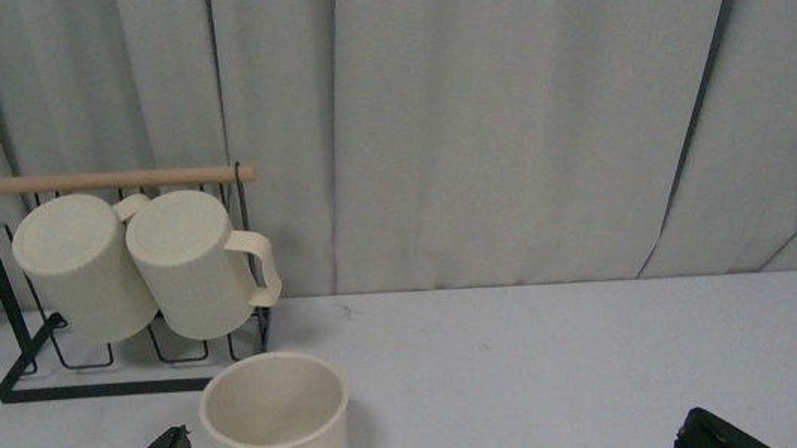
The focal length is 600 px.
To bring the small white mug at pixel x=69, y=243 to the cup at pixel x=273, y=409, should the robot move it toward the left or the right side of the image? -> right
For reaching the small white mug at pixel x=69, y=243, does the cup at pixel x=273, y=409 go up or down in the picture? -> up
